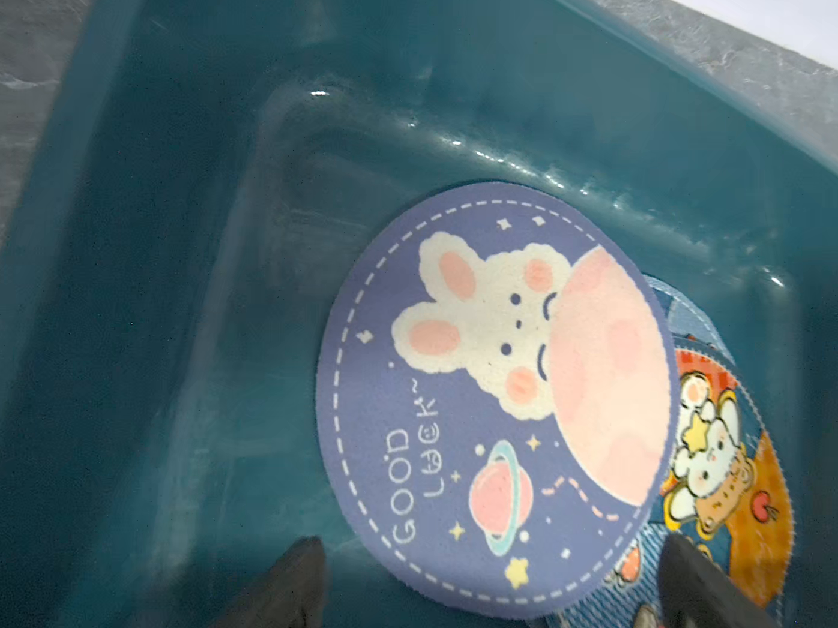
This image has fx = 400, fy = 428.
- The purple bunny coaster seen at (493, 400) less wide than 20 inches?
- Yes
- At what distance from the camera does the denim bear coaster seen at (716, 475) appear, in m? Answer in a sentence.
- The distance between the lens and the denim bear coaster seen at (716, 475) is 0.224 meters.
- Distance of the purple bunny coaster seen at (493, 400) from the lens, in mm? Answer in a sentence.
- The purple bunny coaster seen at (493, 400) lies at roughly 171 millimeters from the camera.
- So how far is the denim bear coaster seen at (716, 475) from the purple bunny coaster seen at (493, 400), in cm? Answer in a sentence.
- The denim bear coaster seen at (716, 475) and the purple bunny coaster seen at (493, 400) sit about 14.4 centimeters from each other.
